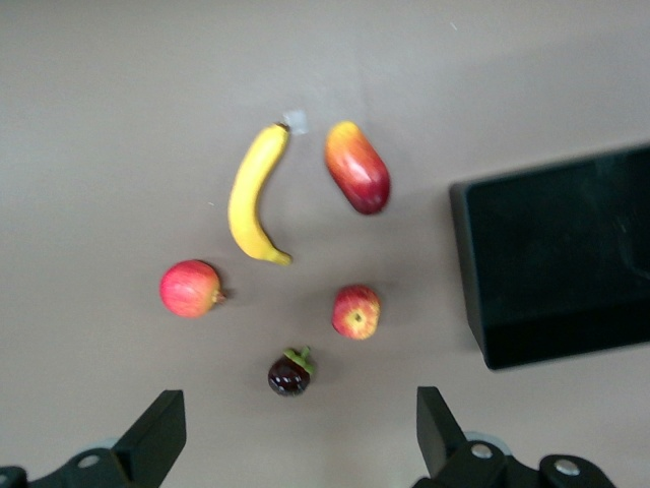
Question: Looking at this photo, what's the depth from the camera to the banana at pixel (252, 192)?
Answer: around 50.9 cm

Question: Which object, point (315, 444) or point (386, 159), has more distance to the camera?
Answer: point (315, 444)

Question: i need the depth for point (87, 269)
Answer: around 57.7 cm

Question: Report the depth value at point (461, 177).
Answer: around 52.9 cm

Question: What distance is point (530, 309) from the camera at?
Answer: around 57.4 cm

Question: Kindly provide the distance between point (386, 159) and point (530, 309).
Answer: around 30.6 cm

